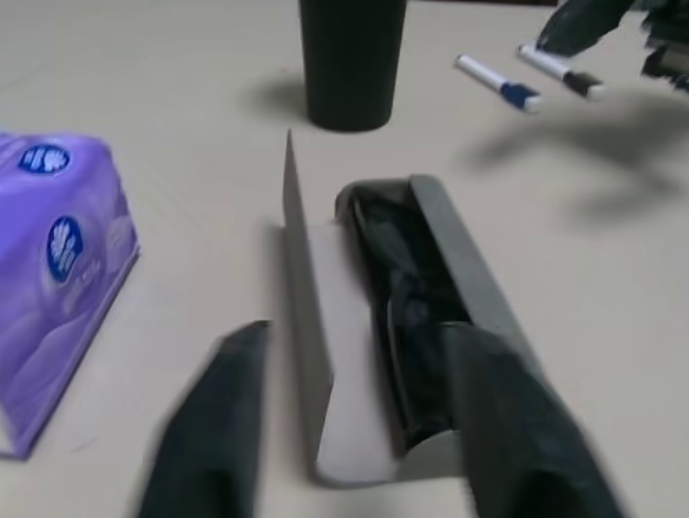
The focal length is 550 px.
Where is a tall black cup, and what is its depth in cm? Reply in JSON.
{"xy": [352, 11], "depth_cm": 31.6}
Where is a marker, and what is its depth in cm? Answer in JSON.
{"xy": [518, 94], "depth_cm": 40.1}
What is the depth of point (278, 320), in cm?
23.5
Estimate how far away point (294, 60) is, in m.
0.489
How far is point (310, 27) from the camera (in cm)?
33.6
